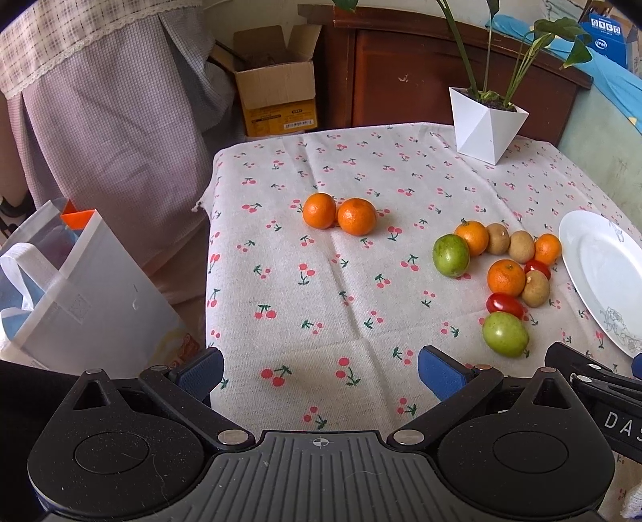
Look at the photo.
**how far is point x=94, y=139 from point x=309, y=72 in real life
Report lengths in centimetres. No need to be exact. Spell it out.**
thirty-four centimetres

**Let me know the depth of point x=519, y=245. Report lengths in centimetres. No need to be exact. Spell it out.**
twenty-two centimetres

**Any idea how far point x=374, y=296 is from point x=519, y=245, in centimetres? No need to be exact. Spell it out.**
fourteen centimetres

